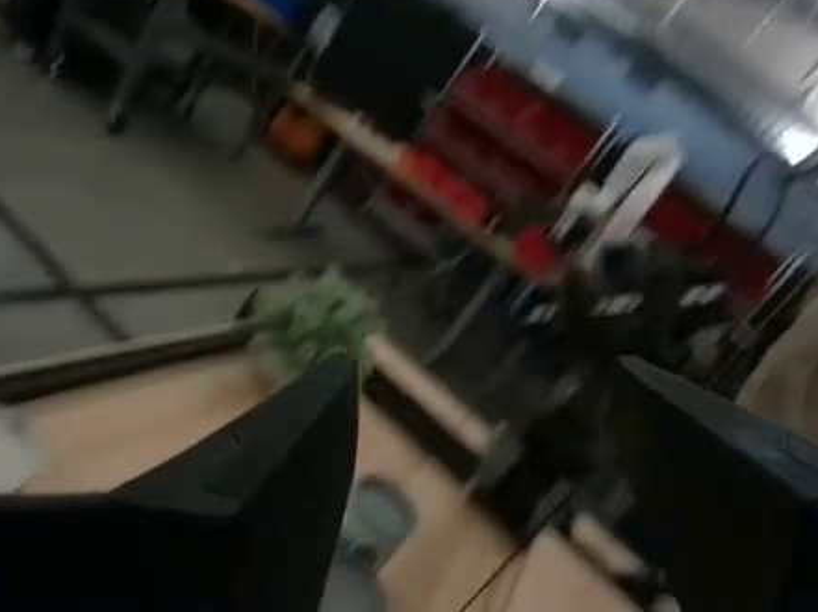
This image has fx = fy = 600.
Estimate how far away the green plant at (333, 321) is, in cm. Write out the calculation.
True size ≈ 14.4 cm
Opposite edges: (254, 320), (382, 323)
Size in pixels = √((382 − 254)² + (323 − 320)²) = 128 px
Depth = focal length × true size / size in pixels = 600 × 14.4 / 128 = 67.5 cm
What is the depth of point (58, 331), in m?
1.92
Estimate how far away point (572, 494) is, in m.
0.73
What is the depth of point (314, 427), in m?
0.08
